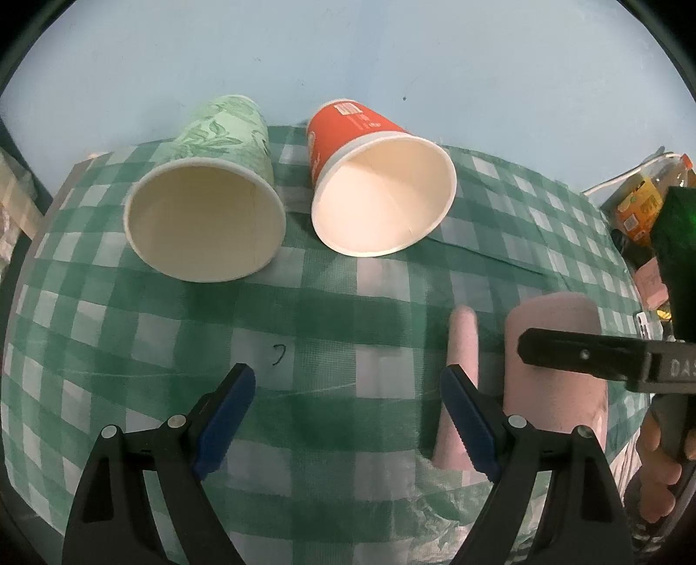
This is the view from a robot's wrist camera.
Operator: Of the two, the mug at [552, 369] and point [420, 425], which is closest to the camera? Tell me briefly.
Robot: Looks like the mug at [552, 369].
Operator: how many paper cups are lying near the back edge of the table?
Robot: two
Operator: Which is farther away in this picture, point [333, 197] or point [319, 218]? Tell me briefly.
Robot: Looks like point [333, 197].
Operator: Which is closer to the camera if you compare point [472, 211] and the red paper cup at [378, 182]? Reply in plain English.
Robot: The red paper cup at [378, 182], by the look of it.
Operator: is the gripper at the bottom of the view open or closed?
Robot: open
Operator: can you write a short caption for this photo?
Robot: a gripper reaches over a checked tablecloth with paper cups and pink objects on it.
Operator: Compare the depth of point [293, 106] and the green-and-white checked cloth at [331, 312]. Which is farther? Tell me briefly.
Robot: Looks like point [293, 106].
